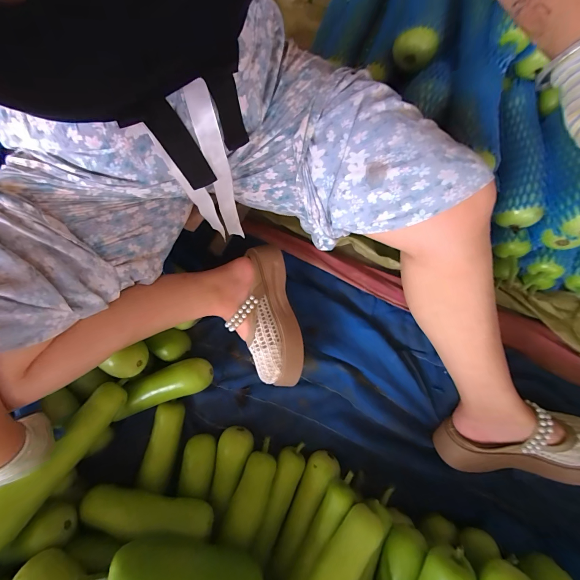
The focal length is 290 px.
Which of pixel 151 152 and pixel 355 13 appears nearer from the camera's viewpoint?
pixel 151 152

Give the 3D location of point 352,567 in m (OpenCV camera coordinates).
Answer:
(0.084, 0.373, 0.395)

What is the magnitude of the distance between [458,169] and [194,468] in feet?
1.93

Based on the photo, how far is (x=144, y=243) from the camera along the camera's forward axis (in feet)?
1.32

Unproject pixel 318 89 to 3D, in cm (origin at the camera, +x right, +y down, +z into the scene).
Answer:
(3.4, -23.8, 34.9)

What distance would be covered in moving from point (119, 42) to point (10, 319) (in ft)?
0.94

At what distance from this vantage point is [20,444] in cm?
32.1

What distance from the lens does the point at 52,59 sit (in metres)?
0.26

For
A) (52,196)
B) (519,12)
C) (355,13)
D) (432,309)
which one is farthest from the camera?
(355,13)

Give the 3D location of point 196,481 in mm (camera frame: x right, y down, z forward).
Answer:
(-158, 323, 495)

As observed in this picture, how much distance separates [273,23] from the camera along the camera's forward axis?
1.189 feet

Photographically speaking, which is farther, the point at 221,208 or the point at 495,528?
the point at 495,528

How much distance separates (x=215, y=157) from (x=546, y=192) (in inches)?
18.95

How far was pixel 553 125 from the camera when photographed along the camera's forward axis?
463 millimetres

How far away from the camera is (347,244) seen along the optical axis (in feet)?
2.06

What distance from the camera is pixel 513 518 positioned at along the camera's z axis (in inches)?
19.73

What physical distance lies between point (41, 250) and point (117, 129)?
154 mm

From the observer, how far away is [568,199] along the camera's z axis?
40.5 cm

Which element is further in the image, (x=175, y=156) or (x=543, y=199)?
(x=543, y=199)

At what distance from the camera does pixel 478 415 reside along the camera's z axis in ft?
1.54

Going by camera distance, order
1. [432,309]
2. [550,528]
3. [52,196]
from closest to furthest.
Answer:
[52,196] < [432,309] < [550,528]

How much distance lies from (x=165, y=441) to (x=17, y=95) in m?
0.51

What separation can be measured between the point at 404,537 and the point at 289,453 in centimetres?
20.8
